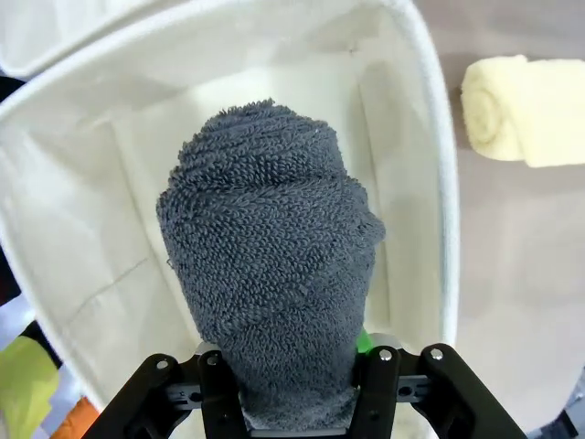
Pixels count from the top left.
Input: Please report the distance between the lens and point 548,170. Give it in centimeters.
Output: 23.6 cm
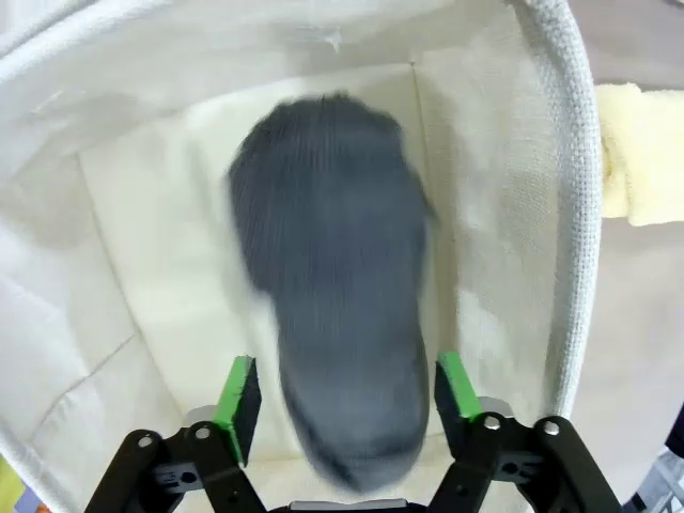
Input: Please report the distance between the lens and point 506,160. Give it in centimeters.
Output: 11.6 cm
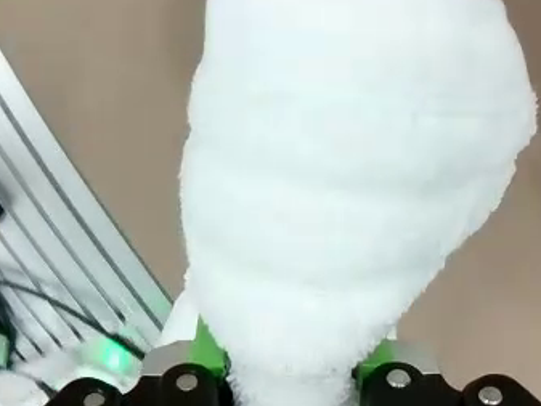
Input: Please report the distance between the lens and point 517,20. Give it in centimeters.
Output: 27.3 cm
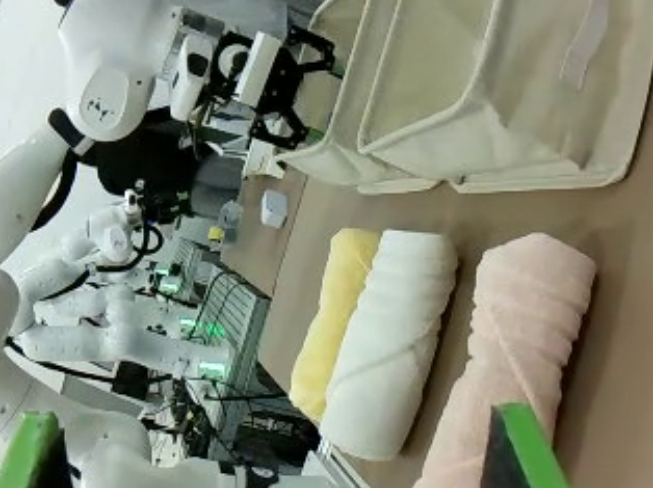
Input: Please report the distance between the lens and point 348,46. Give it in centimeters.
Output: 98.5 cm
